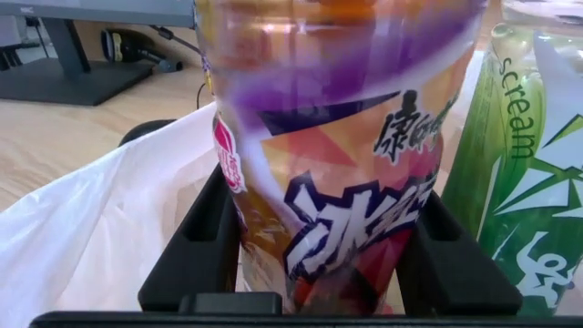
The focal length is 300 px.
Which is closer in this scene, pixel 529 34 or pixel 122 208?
pixel 529 34

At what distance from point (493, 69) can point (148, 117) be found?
40.3 centimetres

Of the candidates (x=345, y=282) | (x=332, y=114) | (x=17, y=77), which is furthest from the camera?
(x=17, y=77)

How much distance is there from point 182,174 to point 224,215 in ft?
0.414

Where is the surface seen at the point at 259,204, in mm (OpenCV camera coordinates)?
(-8, 10, 72)

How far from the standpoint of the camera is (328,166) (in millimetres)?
60

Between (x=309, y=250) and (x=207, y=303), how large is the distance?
2.6 cm

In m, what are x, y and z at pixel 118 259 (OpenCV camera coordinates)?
(-0.089, 0.049, 0.154)

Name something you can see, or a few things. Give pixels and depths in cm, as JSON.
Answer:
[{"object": "bag", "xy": [108, 227], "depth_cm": 15.1}, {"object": "bottle", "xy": [346, 156], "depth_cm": 5.9}]

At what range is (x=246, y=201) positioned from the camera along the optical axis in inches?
2.96

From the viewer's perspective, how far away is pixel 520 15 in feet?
0.307

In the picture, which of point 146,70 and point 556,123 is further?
point 146,70

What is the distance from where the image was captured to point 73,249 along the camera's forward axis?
0.132 metres

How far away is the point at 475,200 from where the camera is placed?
12.4 cm

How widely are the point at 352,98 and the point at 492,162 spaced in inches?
3.50

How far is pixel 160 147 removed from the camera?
173mm

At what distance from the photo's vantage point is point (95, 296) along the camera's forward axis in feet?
0.451

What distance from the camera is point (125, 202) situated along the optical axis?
158 mm
